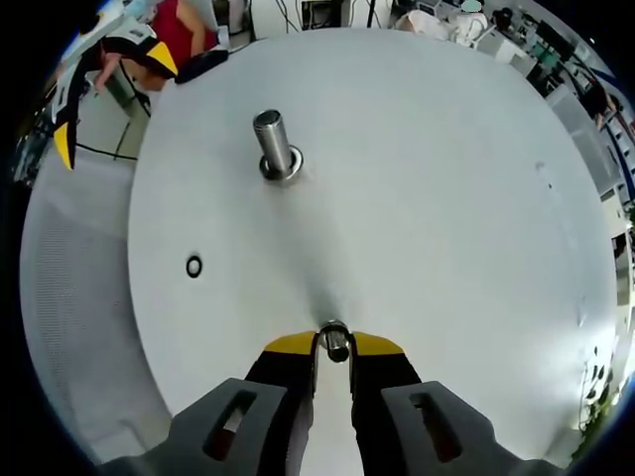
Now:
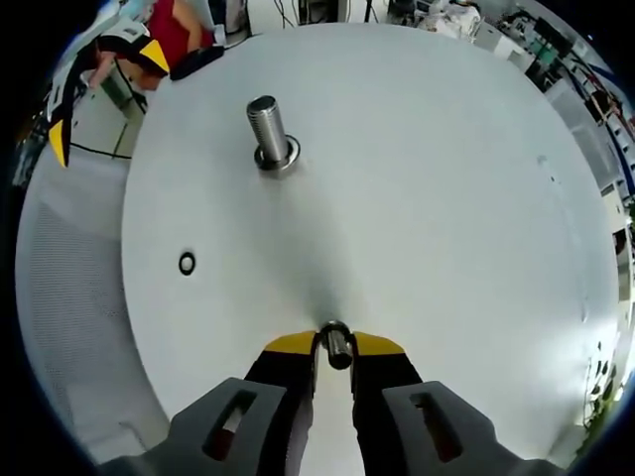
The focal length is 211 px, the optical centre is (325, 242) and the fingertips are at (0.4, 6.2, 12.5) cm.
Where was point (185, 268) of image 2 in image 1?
[192, 271]
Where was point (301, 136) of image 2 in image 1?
[303, 144]
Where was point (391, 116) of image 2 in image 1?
[391, 124]
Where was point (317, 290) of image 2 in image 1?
[317, 291]
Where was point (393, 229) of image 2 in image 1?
[391, 234]
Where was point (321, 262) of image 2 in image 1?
[323, 264]
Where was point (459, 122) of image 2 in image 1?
[459, 130]
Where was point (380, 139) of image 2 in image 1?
[380, 147]
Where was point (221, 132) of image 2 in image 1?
[226, 139]
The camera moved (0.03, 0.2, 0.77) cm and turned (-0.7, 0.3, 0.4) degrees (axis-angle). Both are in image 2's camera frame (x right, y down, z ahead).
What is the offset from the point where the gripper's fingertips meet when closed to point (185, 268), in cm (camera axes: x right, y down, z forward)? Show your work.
Same point in image 1: (192, 271)
Lens distortion: too large to triangulate
Estimated depth ≈ 14.3 cm
Right of the camera ≈ -11.3 cm
Down from the camera ≈ 2.1 cm
Offset = (right, down, depth) − fingertips = (-11.3, 2.1, 14.3) − (0.4, 6.2, 12.5) = (-11.7, -4.1, 1.8) cm
Between the fingers? no
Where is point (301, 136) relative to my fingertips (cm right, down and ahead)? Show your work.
Same point in image 1: (303, 144)
Lens distortion: small
Without the rotation = (303, 144) rotated by (0.7, -0.3, -0.4) degrees = (301, 141)
Parallax in y = 141 − 136 = 5 px, too small to triangulate
Estimated depth ≈ 17.2 cm
Right of the camera ≈ -2.2 cm
Down from the camera ≈ -9.6 cm
Offset = (right, down, depth) − fingertips = (-2.2, -9.6, 17.2) − (0.4, 6.2, 12.5) = (-2.6, -15.8, 4.7) cm
Between the fingers? no
